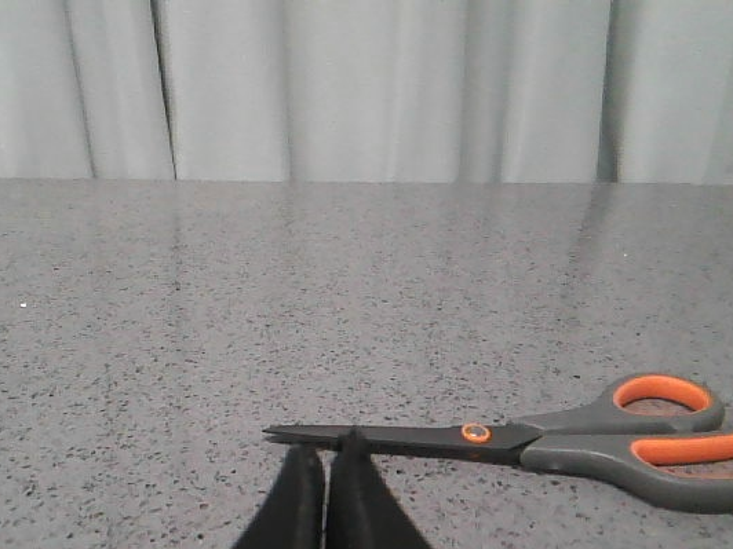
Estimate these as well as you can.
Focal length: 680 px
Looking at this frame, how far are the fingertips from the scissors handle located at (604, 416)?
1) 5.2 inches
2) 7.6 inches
2
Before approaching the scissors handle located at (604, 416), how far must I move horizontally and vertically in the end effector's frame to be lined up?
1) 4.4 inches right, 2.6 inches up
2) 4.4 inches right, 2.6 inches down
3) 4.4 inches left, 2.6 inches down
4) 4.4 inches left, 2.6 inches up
2
